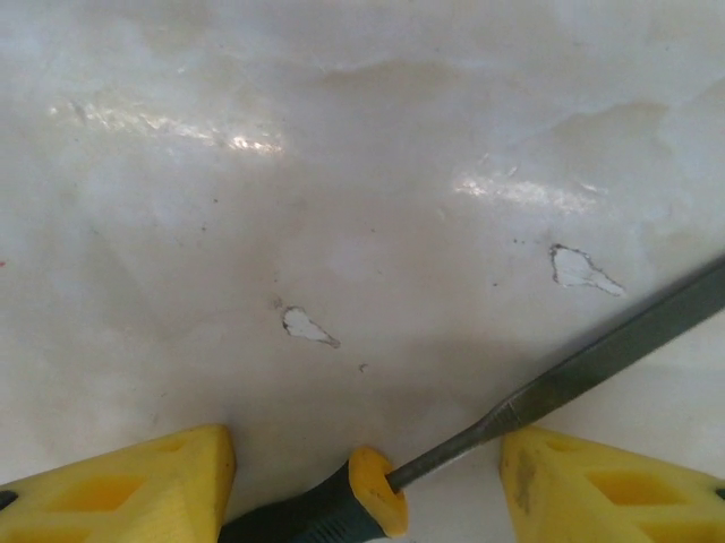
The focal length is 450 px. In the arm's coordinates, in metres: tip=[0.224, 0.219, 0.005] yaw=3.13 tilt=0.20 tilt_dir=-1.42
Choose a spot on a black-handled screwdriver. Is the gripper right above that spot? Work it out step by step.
Black-handled screwdriver: pixel (340, 511)
Going straight down, the gripper lands at: (365, 444)
Error right in the picture ≈ -0.005 m
Error up in the picture ≈ -0.015 m
Picture right, in the arm's axes = (cos(yaw), sin(yaw)) = (cos(3.13), sin(3.13)) = (-1.000, 0.012)
Picture up, in the arm's axes = (-sin(yaw), cos(yaw)) = (-0.012, -1.000)
Move = error right × picture right + error up × picture up = -0.005 × (-1.000, 0.012) + (-0.015) × (-0.012, -1.000) = (0.005, 0.015) m
Goal = tip + move = (0.224, 0.219) + (0.005, 0.015) = (0.229, 0.234) m
Distance to move = √(0.005² + 0.015²) = 0.016 m
Lined up (within 0.02 m)? 0.016 < 0.02, so yes
